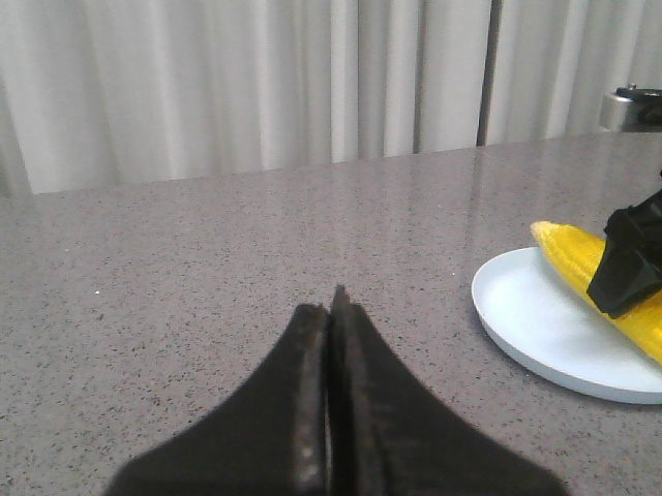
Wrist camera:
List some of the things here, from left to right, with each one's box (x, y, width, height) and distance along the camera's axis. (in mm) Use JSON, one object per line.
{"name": "white curtain", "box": [0, 0, 662, 195], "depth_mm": 661}
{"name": "white plate", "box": [472, 248, 190, 156], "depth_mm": 415}

